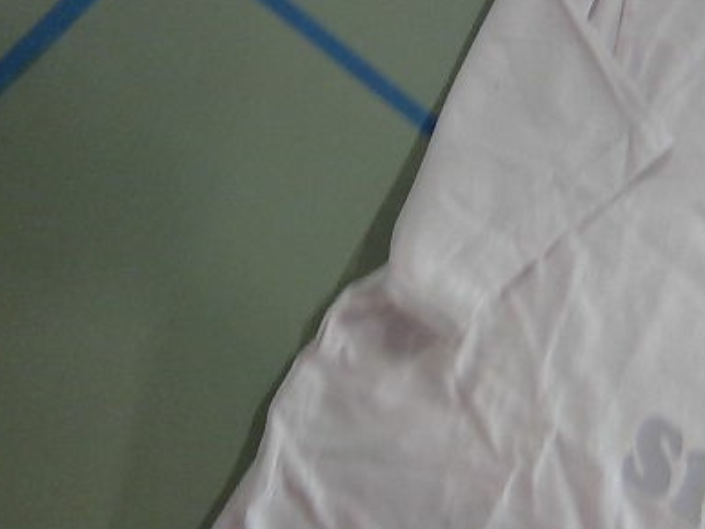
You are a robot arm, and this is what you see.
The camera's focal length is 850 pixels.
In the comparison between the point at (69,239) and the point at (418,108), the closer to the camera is the point at (69,239).
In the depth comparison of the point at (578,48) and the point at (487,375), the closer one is the point at (487,375).
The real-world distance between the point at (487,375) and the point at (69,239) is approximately 7.0 inches.
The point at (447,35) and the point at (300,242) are 5.1 inches apart.
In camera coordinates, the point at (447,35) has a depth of 15.7 inches.
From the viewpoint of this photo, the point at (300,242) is 13.9 inches away.
